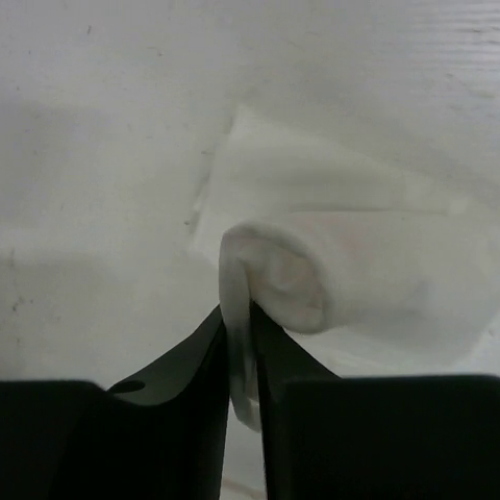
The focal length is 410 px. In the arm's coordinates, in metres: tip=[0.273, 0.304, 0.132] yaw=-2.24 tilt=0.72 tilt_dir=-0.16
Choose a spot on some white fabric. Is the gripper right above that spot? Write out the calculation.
White fabric: pixel (334, 239)
Going straight down, the gripper lands at: (321, 241)
Gap right in the picture ≈ 0.011 m
Gap up in the picture ≈ 0.006 m
Picture right, in the arm's axes = (cos(yaw), sin(yaw)) = (cos(-2.24), sin(-2.24)) = (-0.620, -0.784)
Picture up, in the arm's axes = (-sin(yaw), cos(yaw)) = (0.784, -0.620)
Move = gap right × picture right + gap up × picture up = 0.011 × (-0.620, -0.784) + 0.006 × (0.784, -0.620) = (-0.002, -0.012) m
New position = tip + move = (0.273, 0.304) + (-0.002, -0.012) = (0.271, 0.292) m
Distance to move = √((-0.002)² + (-0.012)²) = 0.012 m
Lined up (within 0.02 m)? 0.012 < 0.02, so yes
